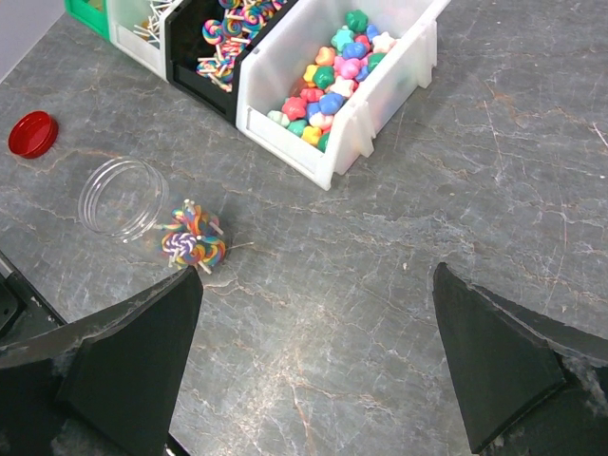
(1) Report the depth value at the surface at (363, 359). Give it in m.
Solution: Roughly 0.320 m
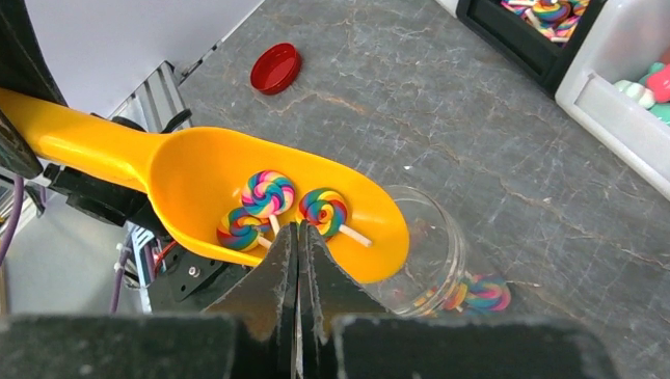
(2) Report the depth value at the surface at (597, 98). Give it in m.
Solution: Roughly 0.267 m
